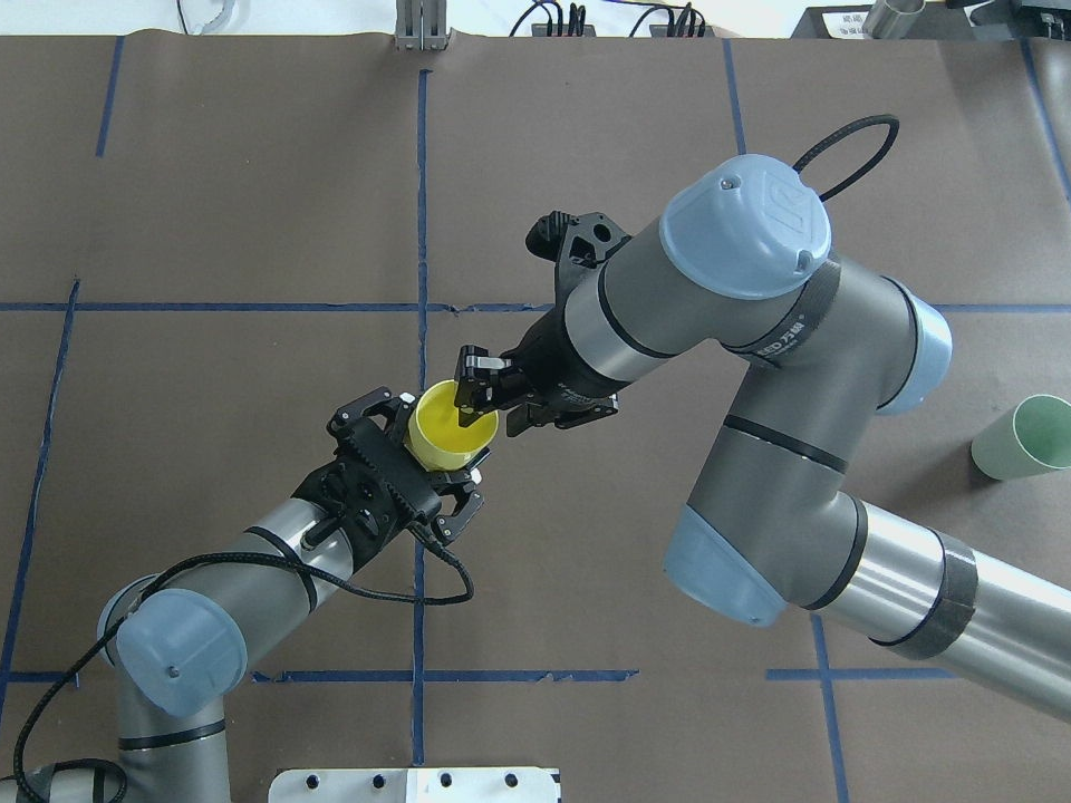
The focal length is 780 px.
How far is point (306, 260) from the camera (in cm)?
92.5
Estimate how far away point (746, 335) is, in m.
0.44
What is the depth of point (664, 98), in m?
1.01
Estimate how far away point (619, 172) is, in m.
0.97
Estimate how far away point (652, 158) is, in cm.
97.4
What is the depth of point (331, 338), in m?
0.89
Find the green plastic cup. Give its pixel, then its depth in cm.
(1041, 433), 81.1 cm
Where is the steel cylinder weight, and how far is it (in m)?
(886, 19), 1.076 m
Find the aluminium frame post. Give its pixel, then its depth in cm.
(421, 25), 99.2 cm
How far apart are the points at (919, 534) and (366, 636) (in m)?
0.49
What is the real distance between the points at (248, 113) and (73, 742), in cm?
73.9
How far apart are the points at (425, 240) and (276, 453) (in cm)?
30.9
